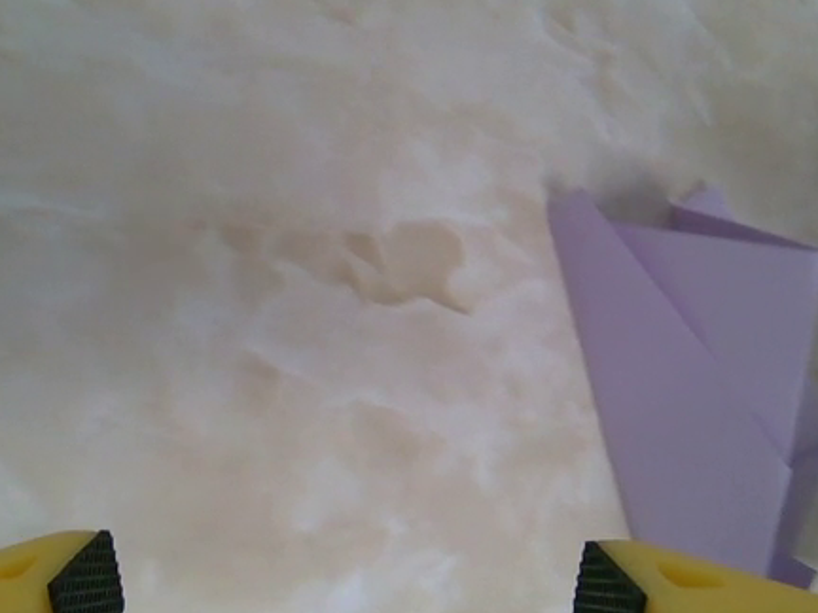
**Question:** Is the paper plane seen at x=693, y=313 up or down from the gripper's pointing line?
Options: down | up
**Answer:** down

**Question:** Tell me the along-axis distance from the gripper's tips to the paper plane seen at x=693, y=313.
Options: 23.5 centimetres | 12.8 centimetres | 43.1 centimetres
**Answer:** 12.8 centimetres

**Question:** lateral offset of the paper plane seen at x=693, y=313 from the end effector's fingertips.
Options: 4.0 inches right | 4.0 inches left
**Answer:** 4.0 inches right

